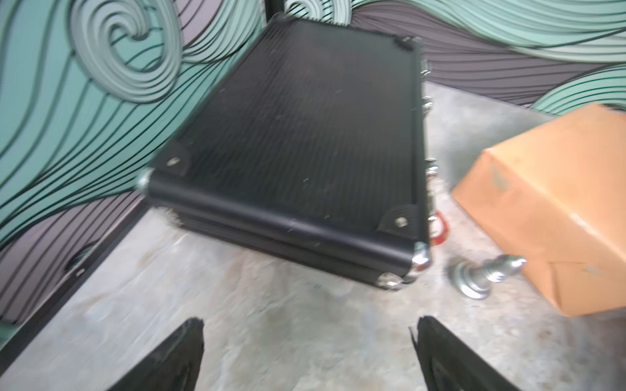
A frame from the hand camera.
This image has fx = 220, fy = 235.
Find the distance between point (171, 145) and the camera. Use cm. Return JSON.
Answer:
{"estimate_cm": 16.3}
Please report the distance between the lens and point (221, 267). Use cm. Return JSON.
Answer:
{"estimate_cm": 18.0}
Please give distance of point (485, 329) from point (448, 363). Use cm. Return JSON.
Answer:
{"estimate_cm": 13.3}
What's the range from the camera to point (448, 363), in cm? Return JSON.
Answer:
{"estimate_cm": 7.3}
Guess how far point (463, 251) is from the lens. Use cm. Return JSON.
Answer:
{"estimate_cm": 20.1}
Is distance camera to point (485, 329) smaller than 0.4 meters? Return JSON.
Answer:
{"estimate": true}
